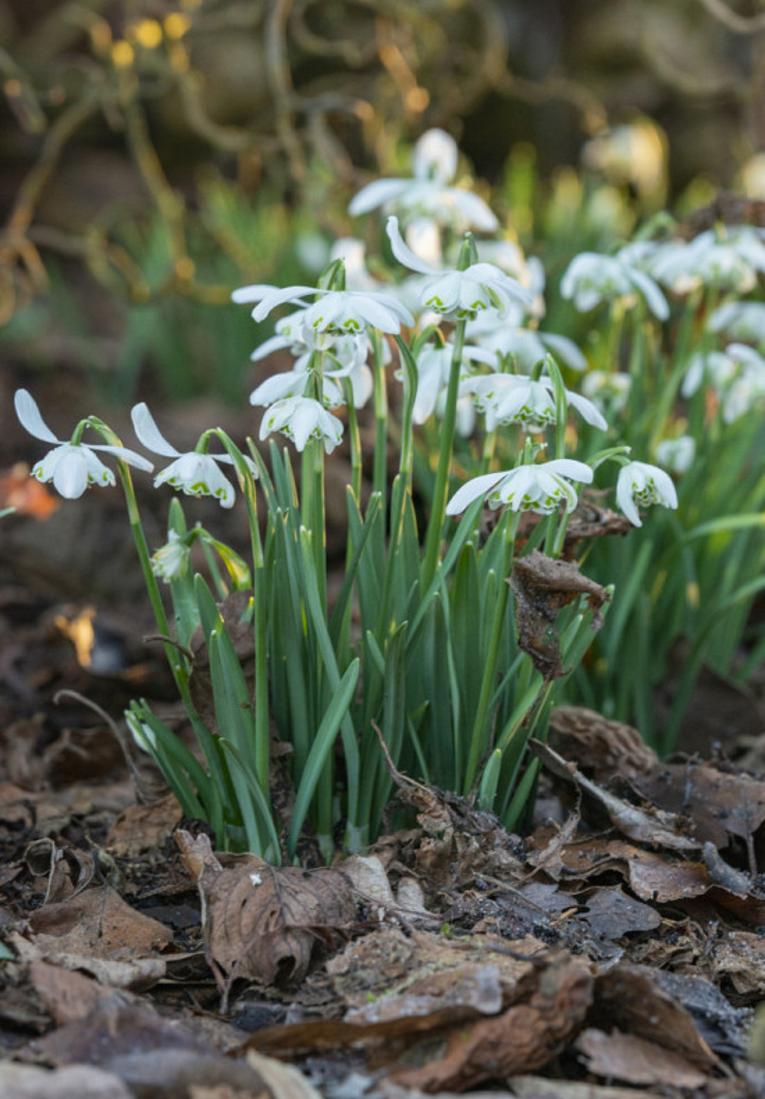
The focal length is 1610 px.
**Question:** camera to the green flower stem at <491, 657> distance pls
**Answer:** Around 15.5 in

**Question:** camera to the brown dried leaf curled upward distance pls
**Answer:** Around 15.1 in

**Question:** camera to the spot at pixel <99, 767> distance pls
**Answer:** Around 20.0 in

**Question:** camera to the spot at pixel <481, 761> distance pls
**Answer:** Around 16.3 in

